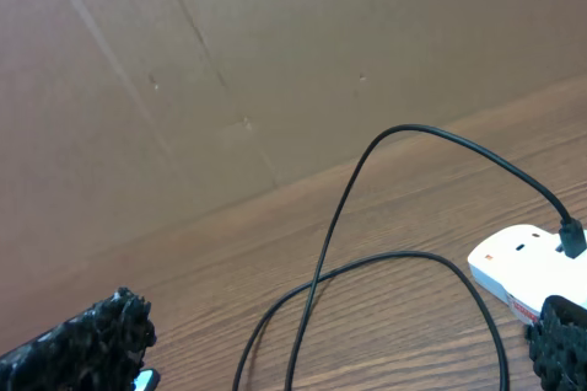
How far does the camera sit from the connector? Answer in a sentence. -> The image puts the connector at a depth of 23.4 cm.
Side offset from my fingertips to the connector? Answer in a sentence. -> The lateral offset of the connector from the gripper fingertips is 13.3 cm right.
